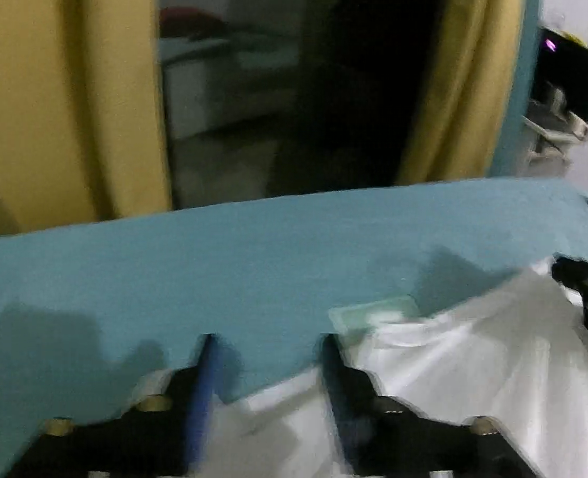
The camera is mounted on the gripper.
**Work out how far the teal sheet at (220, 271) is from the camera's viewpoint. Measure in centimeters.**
roughly 22.6 centimeters

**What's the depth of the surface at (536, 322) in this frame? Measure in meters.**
roughly 0.217 meters

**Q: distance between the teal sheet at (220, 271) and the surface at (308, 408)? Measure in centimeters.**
roughly 11.3 centimeters

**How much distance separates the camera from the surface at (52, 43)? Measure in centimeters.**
roughly 16.5 centimeters

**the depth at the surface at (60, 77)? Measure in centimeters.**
roughly 18.7 centimeters

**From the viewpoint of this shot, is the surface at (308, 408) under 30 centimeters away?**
yes

